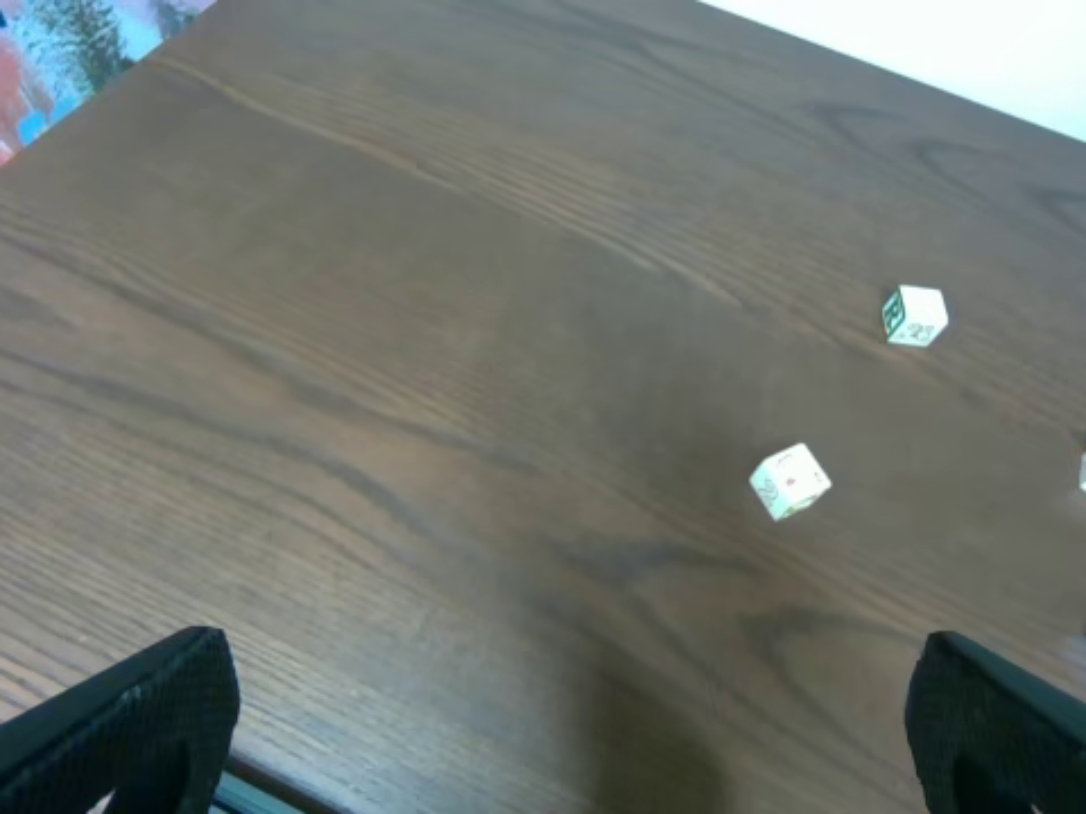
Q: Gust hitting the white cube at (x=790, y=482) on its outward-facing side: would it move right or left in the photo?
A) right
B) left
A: B) left
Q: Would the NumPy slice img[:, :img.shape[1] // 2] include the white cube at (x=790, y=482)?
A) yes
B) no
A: B) no
